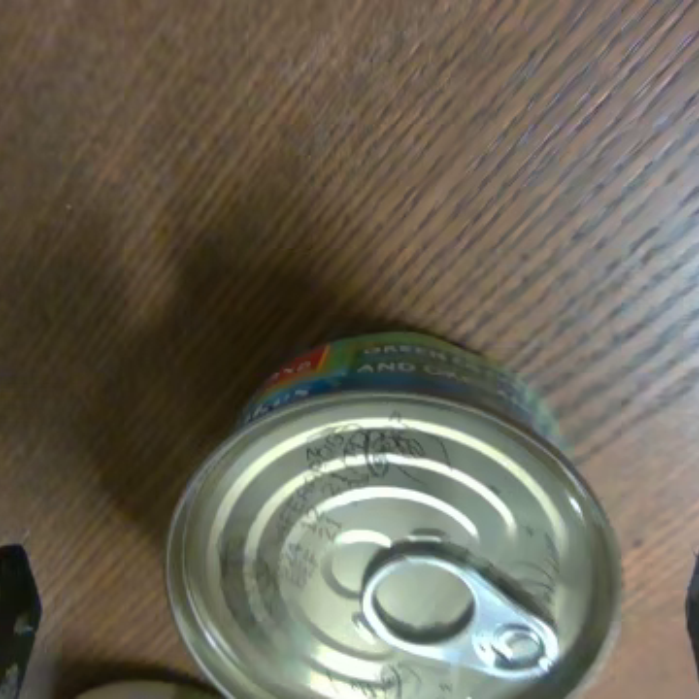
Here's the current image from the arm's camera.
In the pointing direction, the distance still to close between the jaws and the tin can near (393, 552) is 0.010 m.
